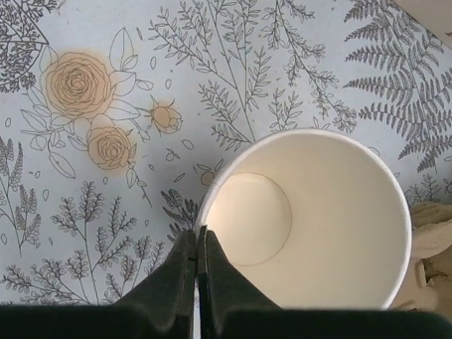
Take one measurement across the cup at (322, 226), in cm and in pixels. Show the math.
True size ≈ 8.1 cm
Endpoints: (243, 153), (395, 294)
Apparent size = sqrt((395 - 243)^2 + (294 - 153)^2) = 207 px
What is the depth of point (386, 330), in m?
0.033
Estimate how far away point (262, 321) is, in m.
0.034
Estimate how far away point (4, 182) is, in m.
0.233
